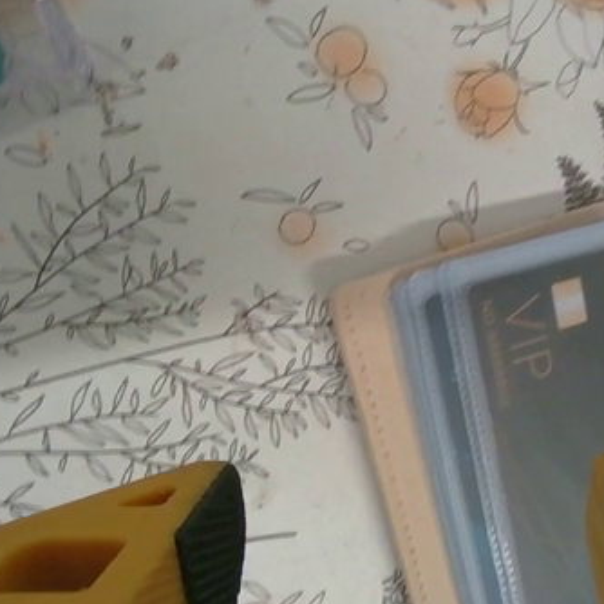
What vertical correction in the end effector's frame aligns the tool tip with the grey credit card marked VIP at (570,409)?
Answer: Down by 41 millimetres.
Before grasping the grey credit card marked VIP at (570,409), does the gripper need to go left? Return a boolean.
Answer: False
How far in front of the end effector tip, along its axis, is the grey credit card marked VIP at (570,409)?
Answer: 67 millimetres.
